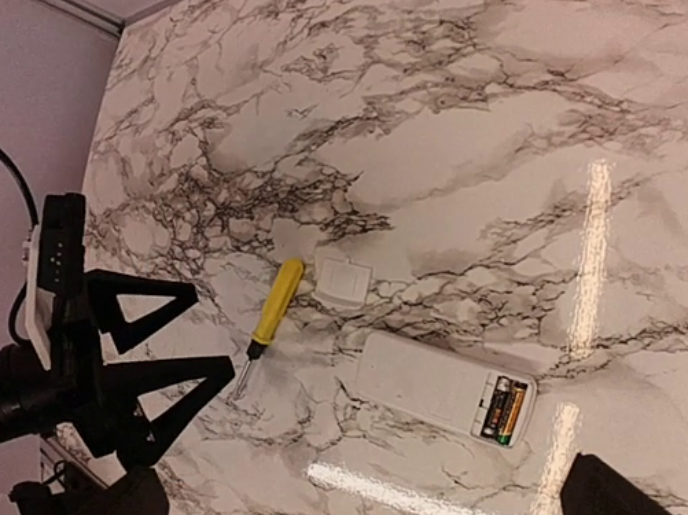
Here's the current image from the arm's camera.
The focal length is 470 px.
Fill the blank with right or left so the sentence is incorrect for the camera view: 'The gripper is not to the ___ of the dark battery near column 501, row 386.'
left
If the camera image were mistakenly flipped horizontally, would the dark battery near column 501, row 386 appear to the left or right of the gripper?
left
